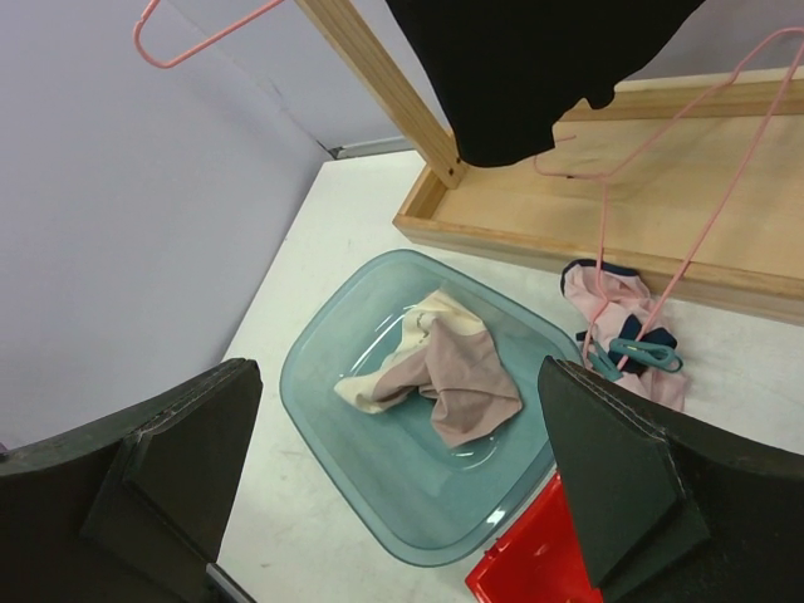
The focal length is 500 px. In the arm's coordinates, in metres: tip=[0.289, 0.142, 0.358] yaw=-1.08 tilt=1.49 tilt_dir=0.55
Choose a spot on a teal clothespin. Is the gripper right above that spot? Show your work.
Teal clothespin: at (651, 354)
Going straight down, the gripper lands at: (646, 531)
Offset right in the picture ≈ 0.047 m
Offset up in the picture ≈ 0.126 m
Picture right, in the arm's axes = (cos(yaw), sin(yaw)) = (cos(-1.08), sin(-1.08)) = (0.471, -0.882)
Picture up, in the arm's axes = (-sin(yaw), cos(yaw)) = (0.882, 0.471)
Move = offset right × picture right + offset up × picture up = 0.047 × (0.471, -0.882) + 0.126 × (0.882, 0.471) = (0.133, 0.018) m
Goal = tip + move = (0.289, 0.142) + (0.133, 0.018) = (0.422, 0.160) m
Distance to move = √(0.133² + 0.018²) = 0.134 m
Lined up (within 0.02 m)? 0.134 ≥ 0.02, so no
